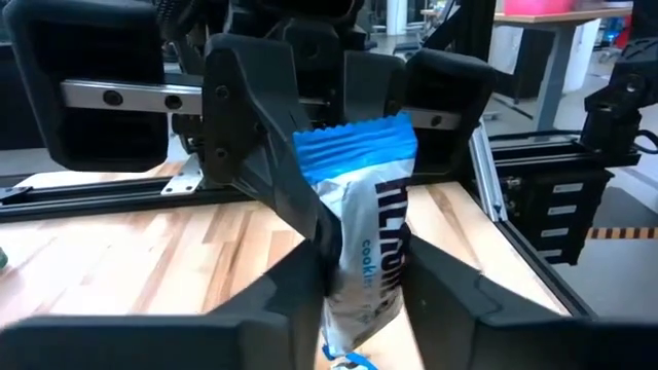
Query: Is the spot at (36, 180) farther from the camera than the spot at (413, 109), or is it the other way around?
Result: The spot at (36, 180) is the farther one.
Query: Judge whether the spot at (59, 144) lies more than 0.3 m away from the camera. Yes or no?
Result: no
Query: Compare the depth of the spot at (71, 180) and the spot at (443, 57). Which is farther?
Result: Looks like the spot at (71, 180).
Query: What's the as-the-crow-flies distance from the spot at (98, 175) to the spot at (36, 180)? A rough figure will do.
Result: It comes to 0.10 m.
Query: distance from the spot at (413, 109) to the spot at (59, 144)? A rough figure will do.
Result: Somewhere around 0.14 m.
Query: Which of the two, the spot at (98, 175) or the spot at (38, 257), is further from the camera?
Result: The spot at (98, 175).
